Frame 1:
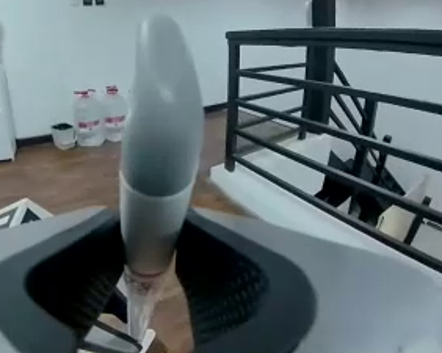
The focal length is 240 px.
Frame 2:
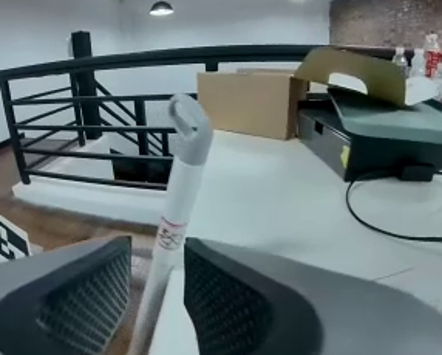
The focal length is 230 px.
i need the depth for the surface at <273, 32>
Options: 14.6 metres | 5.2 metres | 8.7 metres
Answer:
5.2 metres
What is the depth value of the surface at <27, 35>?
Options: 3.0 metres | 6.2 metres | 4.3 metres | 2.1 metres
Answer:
2.1 metres
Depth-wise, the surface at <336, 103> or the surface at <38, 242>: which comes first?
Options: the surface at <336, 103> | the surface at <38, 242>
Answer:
the surface at <336, 103>
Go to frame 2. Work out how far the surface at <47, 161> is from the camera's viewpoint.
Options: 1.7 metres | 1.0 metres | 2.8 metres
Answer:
1.7 metres
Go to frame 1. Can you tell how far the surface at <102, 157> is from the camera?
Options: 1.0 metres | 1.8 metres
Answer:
1.8 metres
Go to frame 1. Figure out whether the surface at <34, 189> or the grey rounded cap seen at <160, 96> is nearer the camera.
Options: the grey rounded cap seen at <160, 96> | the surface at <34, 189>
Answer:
the grey rounded cap seen at <160, 96>
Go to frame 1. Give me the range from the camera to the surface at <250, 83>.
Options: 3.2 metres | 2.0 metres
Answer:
3.2 metres
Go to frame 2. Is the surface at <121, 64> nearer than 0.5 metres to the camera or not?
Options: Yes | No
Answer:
No
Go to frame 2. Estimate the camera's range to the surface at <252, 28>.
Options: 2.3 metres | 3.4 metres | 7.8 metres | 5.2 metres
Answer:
5.2 metres
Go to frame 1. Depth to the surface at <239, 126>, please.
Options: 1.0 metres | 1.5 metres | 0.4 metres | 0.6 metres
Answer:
1.5 metres
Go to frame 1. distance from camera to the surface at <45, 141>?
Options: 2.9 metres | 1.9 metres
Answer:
1.9 metres
